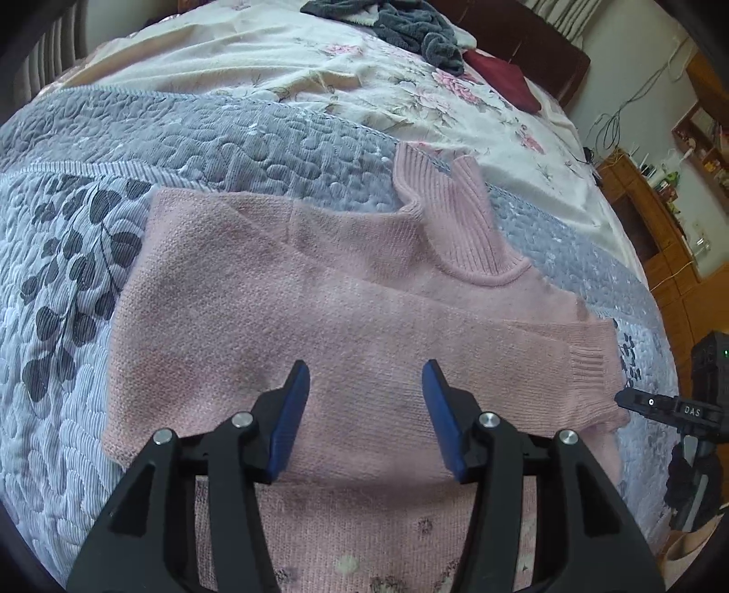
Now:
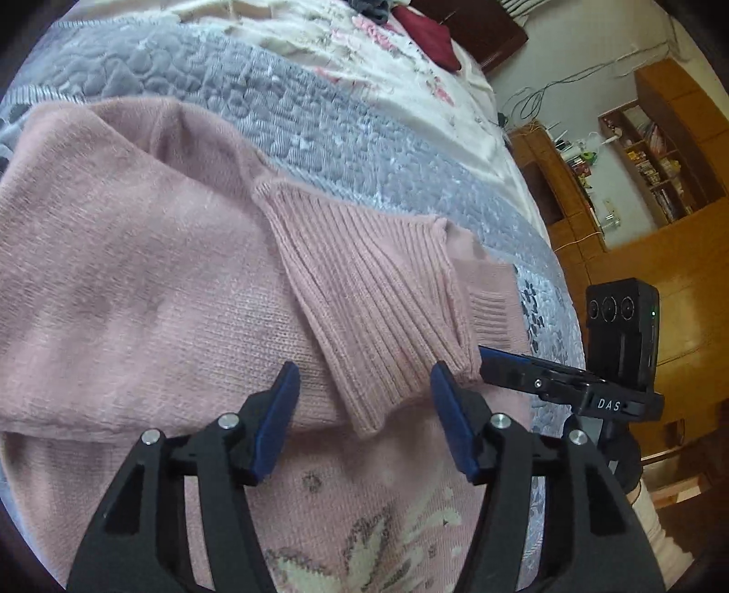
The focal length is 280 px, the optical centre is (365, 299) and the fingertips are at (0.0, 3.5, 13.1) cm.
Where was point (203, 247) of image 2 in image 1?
[351, 334]
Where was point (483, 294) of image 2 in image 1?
[584, 353]
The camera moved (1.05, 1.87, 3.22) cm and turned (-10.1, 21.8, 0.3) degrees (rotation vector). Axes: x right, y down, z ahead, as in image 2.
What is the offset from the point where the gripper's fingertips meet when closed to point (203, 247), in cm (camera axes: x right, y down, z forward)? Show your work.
Match in image 1: (351, 334)
Lens distortion: too large to triangulate
Estimated depth ≈ 12.2 cm
Right of the camera ≈ -8.1 cm
Down from the camera ≈ -2.6 cm
Offset = (right, down, depth) - fingertips = (-8.1, -2.6, 12.2) - (0.0, 3.5, 13.1) = (-8.1, -6.1, -0.9) cm
Between the fingers? no
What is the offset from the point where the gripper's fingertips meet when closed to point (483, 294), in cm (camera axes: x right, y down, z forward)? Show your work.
Match in image 1: (584, 353)
Lens distortion: too large to triangulate
Estimated depth ≈ 28.7 cm
Right of the camera ≈ 12.9 cm
Down from the camera ≈ -0.5 cm
Offset = (right, down, depth) - fingertips = (12.9, -0.5, 28.7) - (0.0, 3.5, 13.1) = (12.9, -4.0, 15.6) cm
Between the fingers? no
